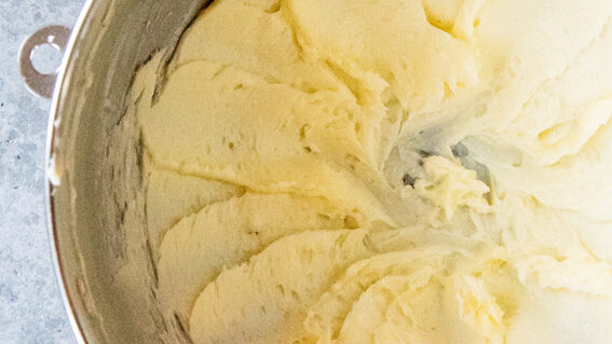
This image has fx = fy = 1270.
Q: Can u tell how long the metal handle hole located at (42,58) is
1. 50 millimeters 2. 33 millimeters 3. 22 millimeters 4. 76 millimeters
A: 3
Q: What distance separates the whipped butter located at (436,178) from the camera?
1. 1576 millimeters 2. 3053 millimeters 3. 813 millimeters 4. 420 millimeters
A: 4
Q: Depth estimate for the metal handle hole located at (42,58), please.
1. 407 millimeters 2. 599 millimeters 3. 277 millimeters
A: 1
